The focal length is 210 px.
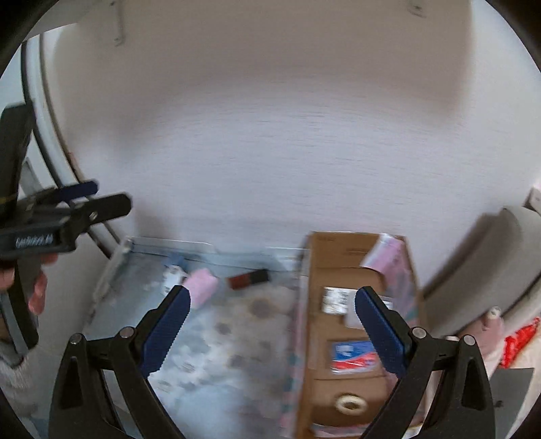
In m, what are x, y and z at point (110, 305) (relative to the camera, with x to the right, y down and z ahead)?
(-0.385, 0.192, 0.365)

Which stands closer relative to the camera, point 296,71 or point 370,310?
point 370,310

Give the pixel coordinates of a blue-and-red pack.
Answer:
(352,355)

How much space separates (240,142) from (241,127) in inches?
0.90

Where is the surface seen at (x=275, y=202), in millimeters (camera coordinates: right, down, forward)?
(9, -38, 332)

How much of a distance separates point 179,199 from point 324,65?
32.4 cm

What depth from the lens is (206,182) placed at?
12.94 inches

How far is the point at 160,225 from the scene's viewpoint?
1.343 ft

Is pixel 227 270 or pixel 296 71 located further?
pixel 227 270

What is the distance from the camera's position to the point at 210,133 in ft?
0.91

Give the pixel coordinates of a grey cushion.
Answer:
[484, 257]

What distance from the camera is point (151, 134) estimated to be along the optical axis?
0.28m

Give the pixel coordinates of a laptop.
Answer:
[511,388]

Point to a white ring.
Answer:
(350,404)

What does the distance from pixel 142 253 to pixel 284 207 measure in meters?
0.40

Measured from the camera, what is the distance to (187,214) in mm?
378

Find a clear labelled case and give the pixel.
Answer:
(335, 299)

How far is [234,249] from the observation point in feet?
1.38

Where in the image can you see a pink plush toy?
(487,324)

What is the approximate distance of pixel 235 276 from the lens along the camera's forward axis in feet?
1.44

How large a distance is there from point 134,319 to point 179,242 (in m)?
0.21

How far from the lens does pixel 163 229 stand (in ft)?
1.37
